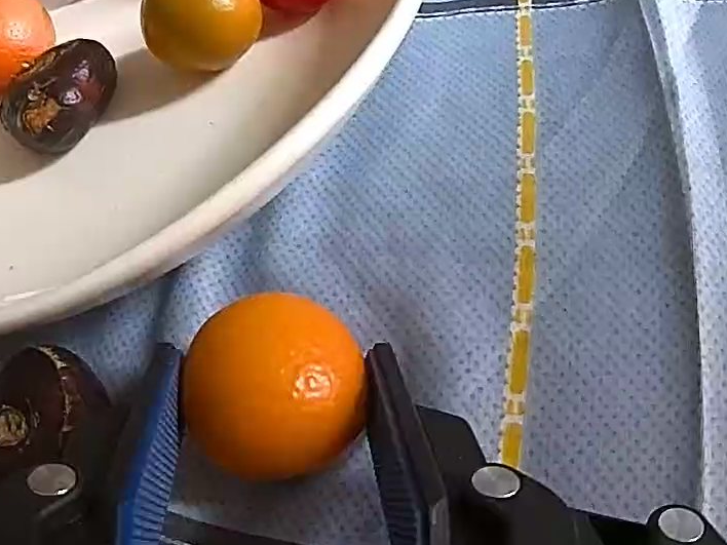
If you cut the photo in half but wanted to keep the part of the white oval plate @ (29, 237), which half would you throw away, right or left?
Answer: right
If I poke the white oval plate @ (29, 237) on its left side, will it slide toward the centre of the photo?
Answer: yes
